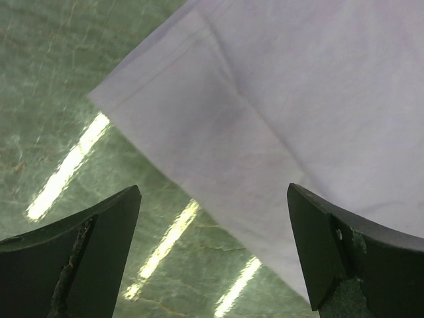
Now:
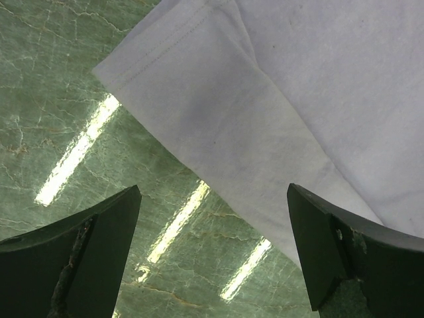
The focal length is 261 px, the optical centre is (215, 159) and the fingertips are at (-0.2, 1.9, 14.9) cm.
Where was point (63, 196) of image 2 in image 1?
[58, 210]
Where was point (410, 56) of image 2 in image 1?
[374, 81]
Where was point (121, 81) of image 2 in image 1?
[114, 104]
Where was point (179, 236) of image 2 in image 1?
[167, 247]
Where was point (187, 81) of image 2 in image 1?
[173, 104]
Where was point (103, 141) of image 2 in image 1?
[96, 158]
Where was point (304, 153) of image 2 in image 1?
[281, 168]
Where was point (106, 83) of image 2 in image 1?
[101, 106]
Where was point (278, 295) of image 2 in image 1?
[261, 304]
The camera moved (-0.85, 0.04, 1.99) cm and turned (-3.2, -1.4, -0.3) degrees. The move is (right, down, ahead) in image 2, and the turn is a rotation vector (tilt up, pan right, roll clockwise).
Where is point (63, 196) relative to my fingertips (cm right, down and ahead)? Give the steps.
Match in image 1: (58, 210)
Lens distortion: small
With the camera's turn undone = (58, 210) rotated by (3.2, 1.4, 0.3) degrees = (68, 194)
Shift in x = 68 − 63 = 5 px, too small to triangulate
Depth ≈ 19.5 cm
Right of the camera = (x − centre x) × depth / focal length = (63 − 215) × 19.5 / 261 = -11.4 cm
Down from the camera = (y − centre y) × depth / focal length = (196 − 159) × 19.5 / 261 = 2.8 cm
Offset = (right, down, depth) − fingertips = (-11.4, 2.8, 19.5) − (-0.2, 1.9, 14.9) = (-11.2, 0.9, 4.6) cm
Would the fingertips close on that exact spot? no
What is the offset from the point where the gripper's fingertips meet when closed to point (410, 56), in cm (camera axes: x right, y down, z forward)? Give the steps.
Match in image 1: (374, 81)
Lens distortion: small
With the camera's turn undone = (374, 81) rotated by (3.2, 1.4, 0.3) degrees = (386, 64)
Shift in x = 386 − 410 = -24 px
Pixels from centre = 386 − 215 = 171 px
Depth = (focal length × move right − pixels from centre × move ahead) / shift = (261 × (-0.85) − 171 × 1.99) / (-24) = (-221.85 − 340.29) / (-24) = -562.14 / (-24) = 23.4 cm
Right of the camera ≈ 17.7 cm
Down from the camera ≈ -9.4 cm
Offset = (right, down, depth) − fingertips = (17.7, -9.4, 23.4) − (-0.2, 1.9, 14.9) = (17.9, -11.3, 8.5) cm
Would the fingertips close on that exact spot? no
